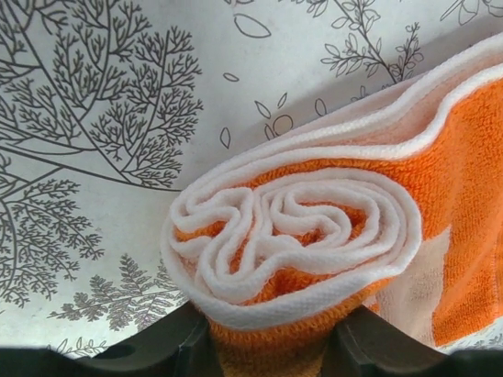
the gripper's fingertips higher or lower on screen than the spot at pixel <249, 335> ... higher
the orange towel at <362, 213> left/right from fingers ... right by 1.0 in
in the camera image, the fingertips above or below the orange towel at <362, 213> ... below
